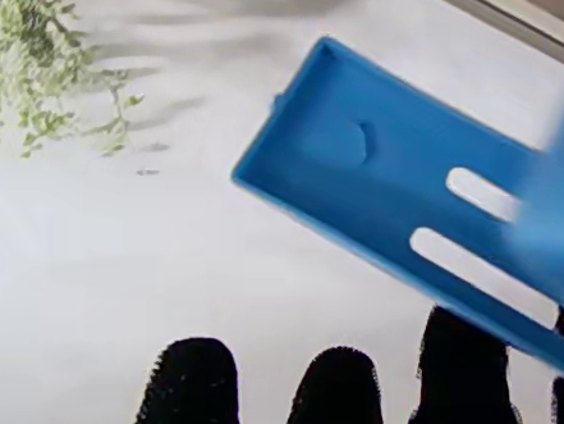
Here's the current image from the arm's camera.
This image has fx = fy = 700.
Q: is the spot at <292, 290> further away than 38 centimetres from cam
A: yep
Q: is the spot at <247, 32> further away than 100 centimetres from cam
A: nope
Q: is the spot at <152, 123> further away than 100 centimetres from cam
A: nope
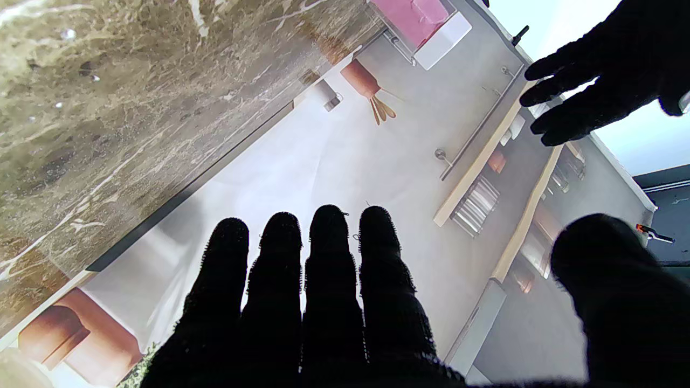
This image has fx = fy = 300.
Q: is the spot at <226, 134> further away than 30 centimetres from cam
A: yep
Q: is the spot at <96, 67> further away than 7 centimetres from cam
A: yep
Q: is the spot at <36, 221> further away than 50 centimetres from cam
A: nope
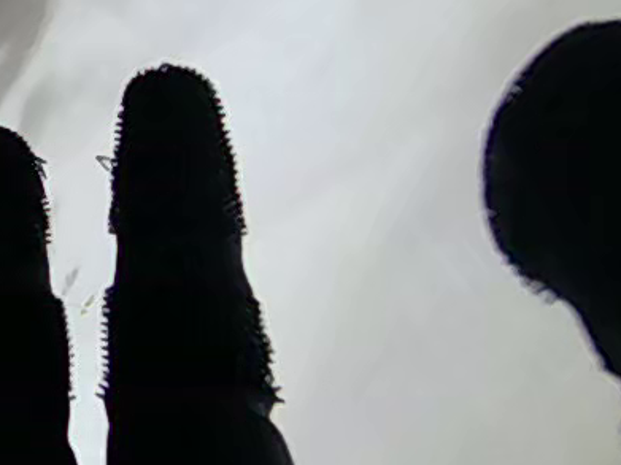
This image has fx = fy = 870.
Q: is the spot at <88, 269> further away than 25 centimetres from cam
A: yep
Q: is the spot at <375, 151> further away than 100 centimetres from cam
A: nope
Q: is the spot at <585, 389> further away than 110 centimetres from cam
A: nope
